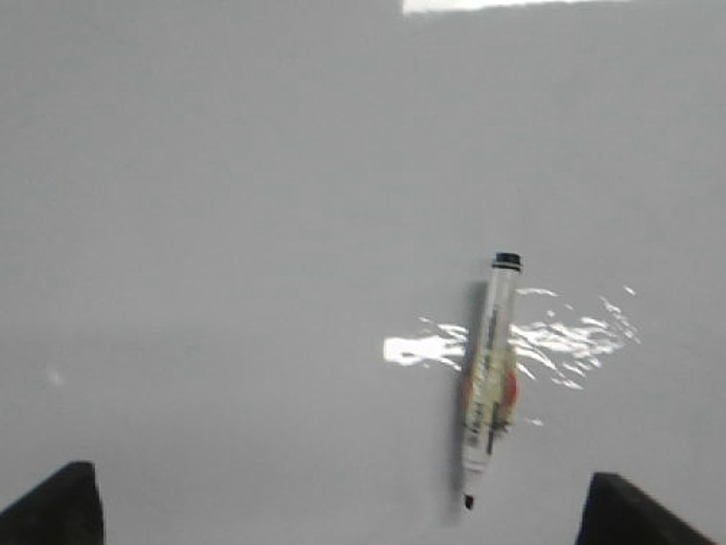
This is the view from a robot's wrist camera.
How far from the tips of my gripper is the marker? Answer in inches. 10.3
